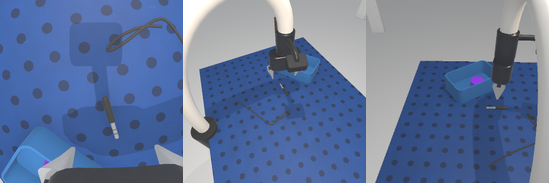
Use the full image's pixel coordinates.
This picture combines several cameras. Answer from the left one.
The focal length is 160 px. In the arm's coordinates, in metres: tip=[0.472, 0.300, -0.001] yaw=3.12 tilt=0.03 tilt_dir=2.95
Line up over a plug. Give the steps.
Plug: at (109, 115)
Spot straight below the gripper: (110, 120)
Gap right in the image ≈ -0.001 m
Gap up in the image ≈ 0.008 m
Image right, in the arm's axes = (cos(yaw), sin(yaw)) = (cos(3.12), sin(3.12)) = (-1.000, 0.022)
Image up, in the arm's axes = (-sin(yaw), cos(yaw)) = (-0.022, -1.000)
Move = gap right × image right + gap up × image up = -0.001 × (-1.000, 0.022) + 0.008 × (-0.022, -1.000) = (0.001, -0.008) m
New position = tip + move = (0.472, 0.300) + (0.001, -0.008) = (0.473, 0.292) m
Distance to move = √(0.001² + (-0.008)²) = 0.008 m
Lined up before the move (within 0.02 m)? 0.008 < 0.02, so yes
